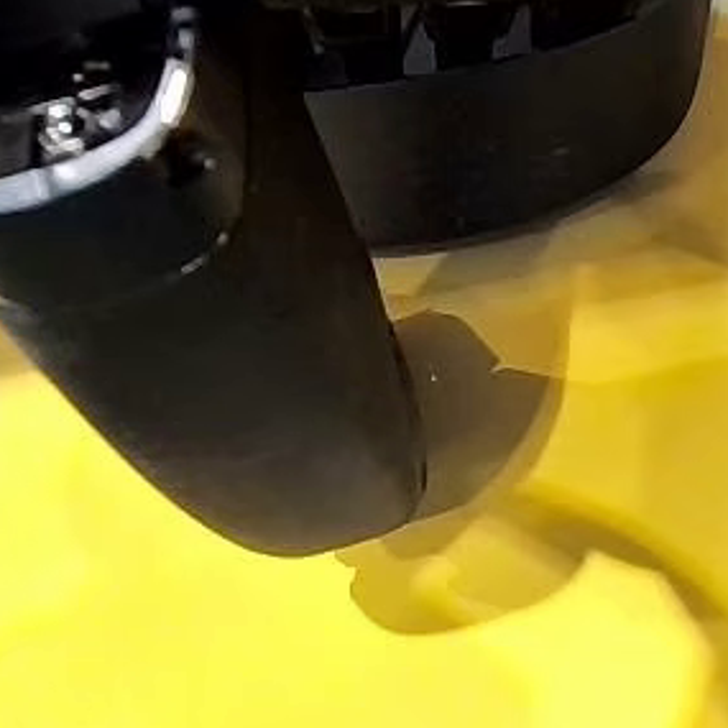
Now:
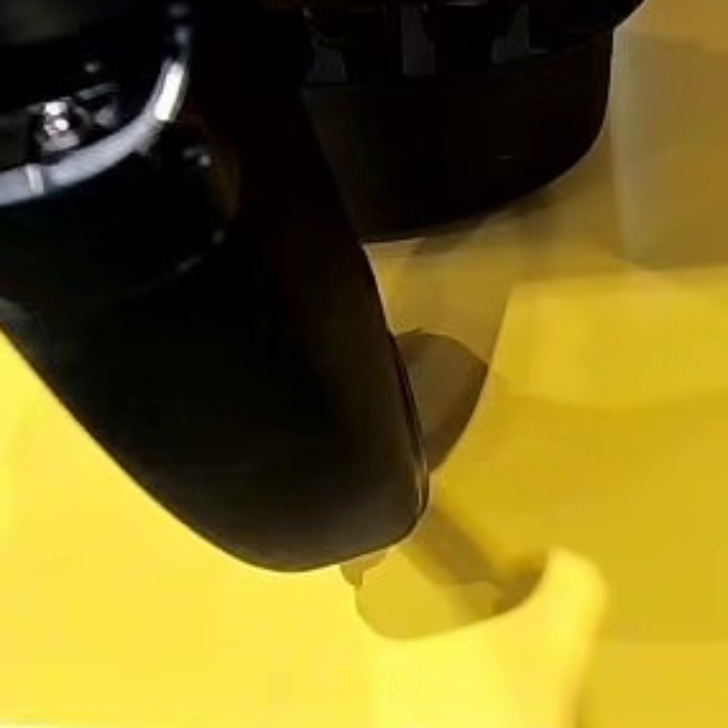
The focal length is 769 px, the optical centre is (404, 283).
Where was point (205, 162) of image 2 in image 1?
on the gripper
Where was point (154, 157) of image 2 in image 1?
on the gripper
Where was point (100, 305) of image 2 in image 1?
on the gripper
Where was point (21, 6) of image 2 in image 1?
on the gripper
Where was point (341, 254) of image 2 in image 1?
on the gripper
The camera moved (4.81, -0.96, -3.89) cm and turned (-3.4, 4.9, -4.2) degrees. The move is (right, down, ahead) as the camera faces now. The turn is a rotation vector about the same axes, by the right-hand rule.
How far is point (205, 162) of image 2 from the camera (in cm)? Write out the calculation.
In image 1: it moves with the camera, so can't triangulate
Depth ≈ 5.7 cm
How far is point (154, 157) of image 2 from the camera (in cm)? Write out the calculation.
In image 1: it moves with the camera, so can't triangulate
Depth ≈ 5.5 cm
